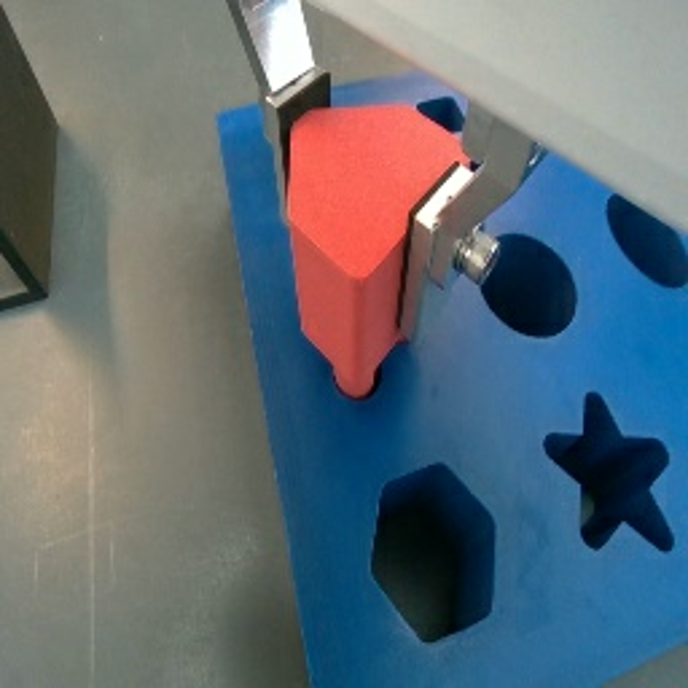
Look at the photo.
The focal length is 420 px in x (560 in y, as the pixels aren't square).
Pick the nearer of the spot at pixel x=565, y=36 and the spot at pixel x=563, y=495. The spot at pixel x=565, y=36.
Pick the nearer of the spot at pixel x=305, y=253 and the spot at pixel x=267, y=350. The spot at pixel x=305, y=253.
Pick the nearer of the spot at pixel x=396, y=253 and the spot at pixel x=315, y=361. The spot at pixel x=396, y=253.
Depth reading at the spot at pixel x=159, y=517? 0.189 m.
How far are the spot at pixel x=159, y=517 and the spot at pixel x=267, y=350 from each other? 0.081 m.
